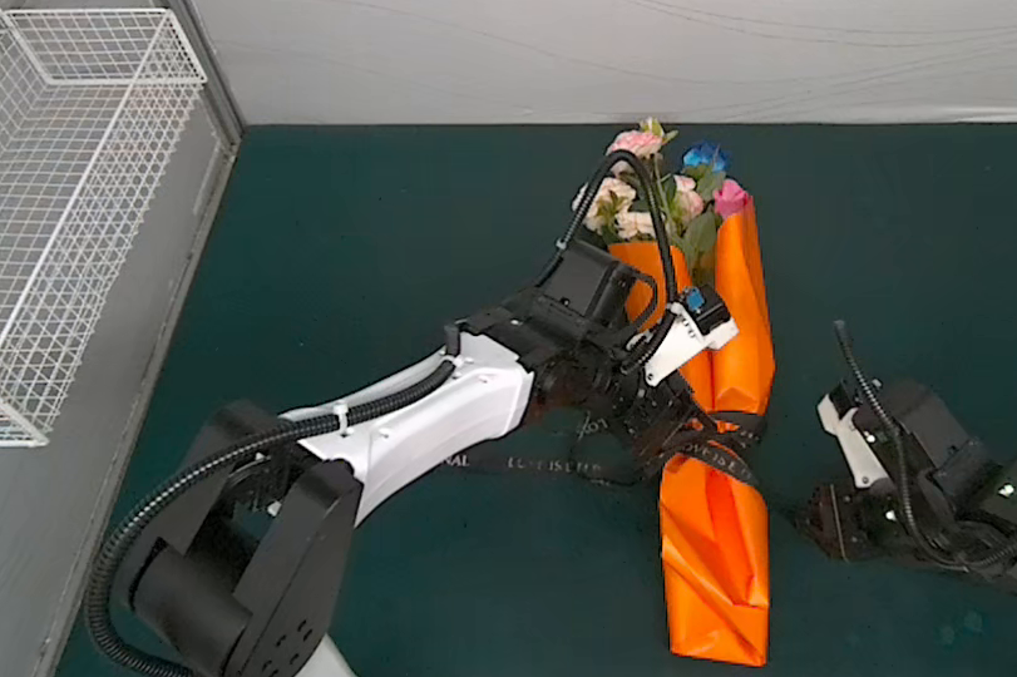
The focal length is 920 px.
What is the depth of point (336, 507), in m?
0.452
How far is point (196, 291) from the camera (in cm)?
107.1
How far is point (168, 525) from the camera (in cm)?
47.1
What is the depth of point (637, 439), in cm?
77.7
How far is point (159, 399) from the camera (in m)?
0.986
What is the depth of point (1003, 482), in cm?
63.6
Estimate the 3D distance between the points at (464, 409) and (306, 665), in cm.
16.1
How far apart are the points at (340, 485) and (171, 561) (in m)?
0.098
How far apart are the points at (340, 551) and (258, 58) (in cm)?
86.3
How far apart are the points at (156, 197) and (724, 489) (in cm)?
55.4
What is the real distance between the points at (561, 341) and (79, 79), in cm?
51.6
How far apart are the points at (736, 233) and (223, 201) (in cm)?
67.7
